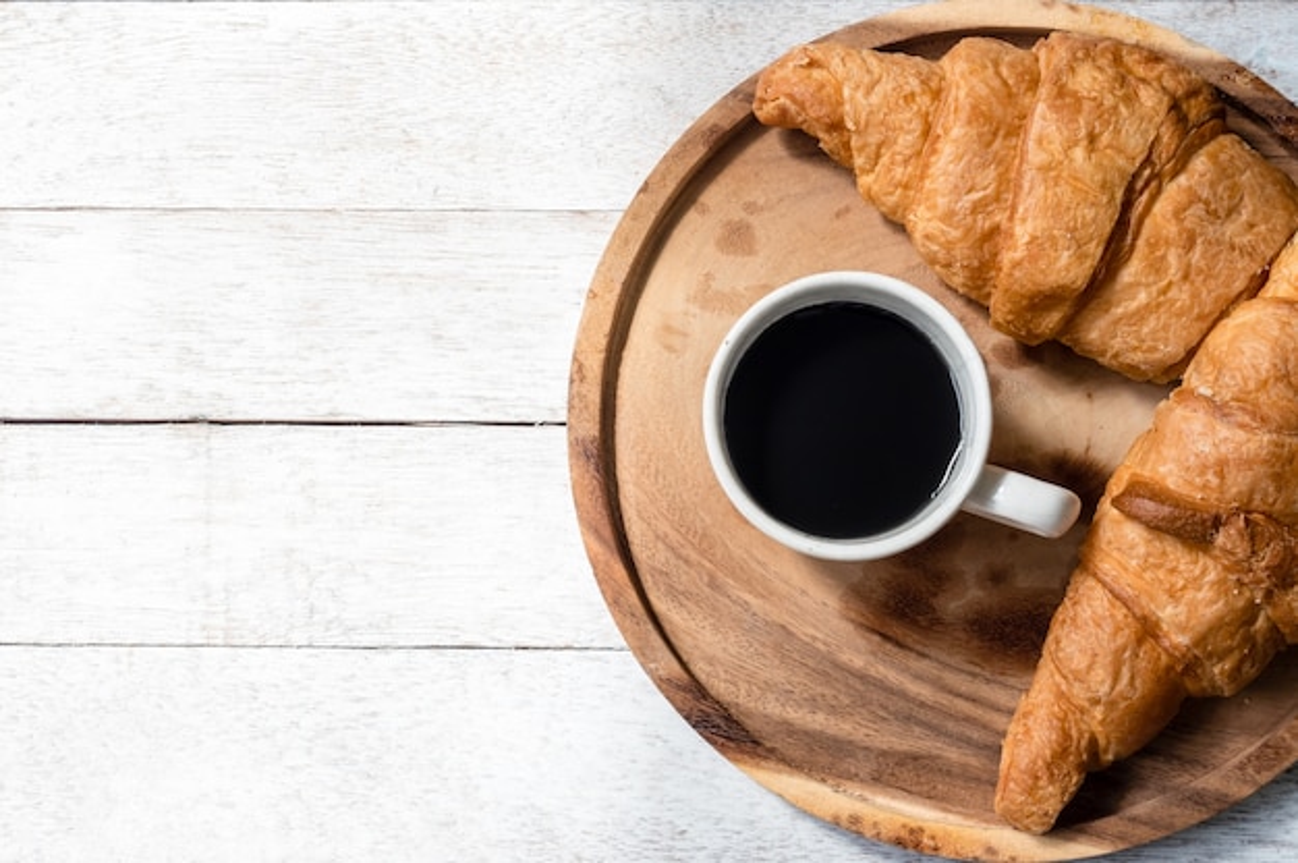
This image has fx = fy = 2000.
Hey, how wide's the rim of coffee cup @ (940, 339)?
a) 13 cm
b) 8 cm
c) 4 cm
b
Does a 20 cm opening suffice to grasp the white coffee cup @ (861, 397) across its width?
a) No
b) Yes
b
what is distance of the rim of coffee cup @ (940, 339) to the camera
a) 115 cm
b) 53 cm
b
